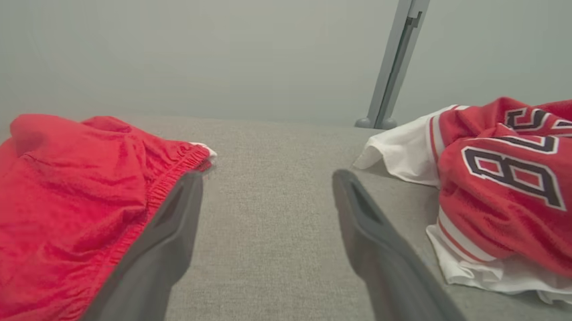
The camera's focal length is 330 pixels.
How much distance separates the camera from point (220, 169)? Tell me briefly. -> From the lens, point (220, 169) is about 12.9 inches away.
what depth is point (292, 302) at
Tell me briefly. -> The scene depth at point (292, 302) is 8.5 inches.
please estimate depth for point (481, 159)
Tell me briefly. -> From the lens, point (481, 159) is about 10.1 inches away.
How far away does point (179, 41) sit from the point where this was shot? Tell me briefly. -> The distance from the camera to point (179, 41) is 26.4 inches.
